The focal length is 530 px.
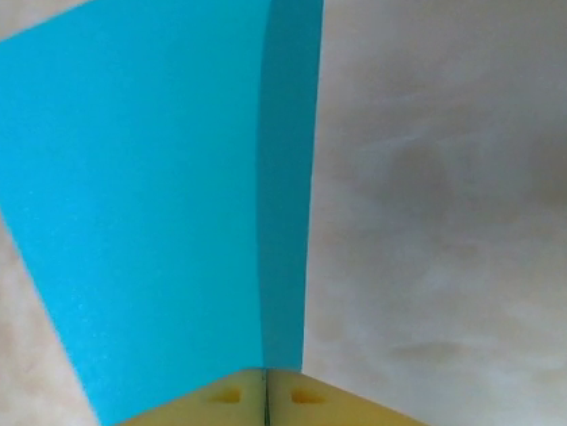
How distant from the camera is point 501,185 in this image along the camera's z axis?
15.3cm

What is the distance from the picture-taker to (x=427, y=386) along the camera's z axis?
16.7 centimetres

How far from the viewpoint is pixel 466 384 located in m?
0.160

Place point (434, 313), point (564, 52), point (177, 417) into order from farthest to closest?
point (434, 313)
point (564, 52)
point (177, 417)

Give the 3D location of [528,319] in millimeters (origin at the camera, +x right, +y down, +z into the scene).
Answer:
(68, 29, 150)

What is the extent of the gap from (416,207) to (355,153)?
2.8 centimetres

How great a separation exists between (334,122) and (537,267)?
79 mm

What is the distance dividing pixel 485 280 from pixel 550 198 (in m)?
0.029

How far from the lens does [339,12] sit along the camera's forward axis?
0.182 metres

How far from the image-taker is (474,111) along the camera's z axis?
0.515 feet

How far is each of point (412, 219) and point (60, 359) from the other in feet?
0.715

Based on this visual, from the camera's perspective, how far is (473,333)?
6.26 inches

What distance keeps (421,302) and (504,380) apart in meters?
0.031

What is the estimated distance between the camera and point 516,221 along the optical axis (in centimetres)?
15.1

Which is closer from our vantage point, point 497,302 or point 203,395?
point 203,395

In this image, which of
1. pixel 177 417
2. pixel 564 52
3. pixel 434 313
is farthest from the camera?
pixel 434 313

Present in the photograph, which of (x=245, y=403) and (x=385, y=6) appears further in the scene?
(x=385, y=6)

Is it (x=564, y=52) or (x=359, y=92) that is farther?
(x=359, y=92)

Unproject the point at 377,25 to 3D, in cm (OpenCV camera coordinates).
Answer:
(3.1, -6.2, 17.4)

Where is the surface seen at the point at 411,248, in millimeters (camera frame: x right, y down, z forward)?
(40, 11, 169)

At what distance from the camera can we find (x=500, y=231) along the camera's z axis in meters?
0.154

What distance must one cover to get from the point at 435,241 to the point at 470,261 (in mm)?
12

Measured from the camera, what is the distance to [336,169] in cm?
18.5
